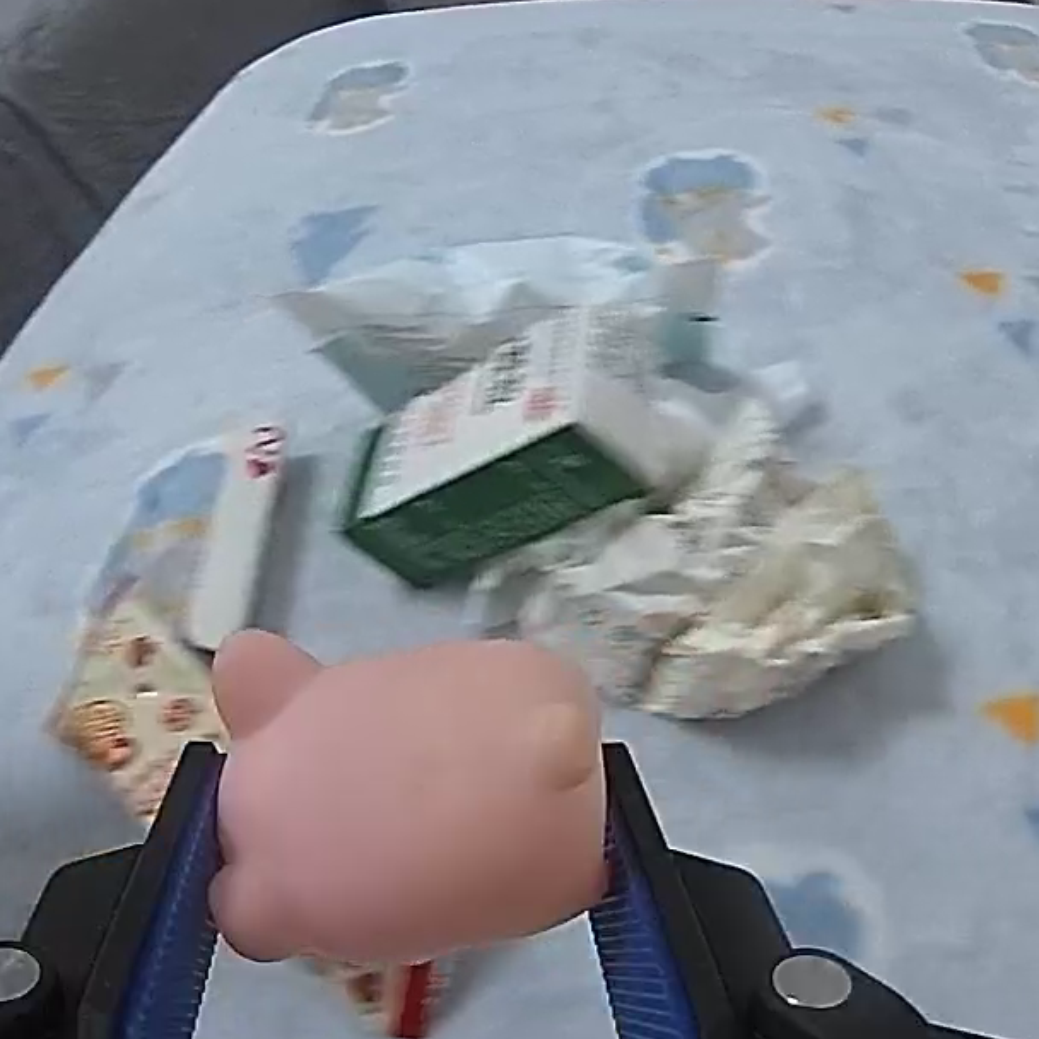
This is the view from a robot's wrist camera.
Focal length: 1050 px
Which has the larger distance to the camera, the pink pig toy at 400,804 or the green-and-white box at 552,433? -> The green-and-white box, by depth.
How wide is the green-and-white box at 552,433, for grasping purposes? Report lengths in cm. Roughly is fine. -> 4 cm, roughly.
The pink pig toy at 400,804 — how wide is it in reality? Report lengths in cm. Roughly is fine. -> It's about 4 cm across.
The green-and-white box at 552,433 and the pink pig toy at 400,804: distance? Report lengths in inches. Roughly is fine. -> Straight line: 5 in.
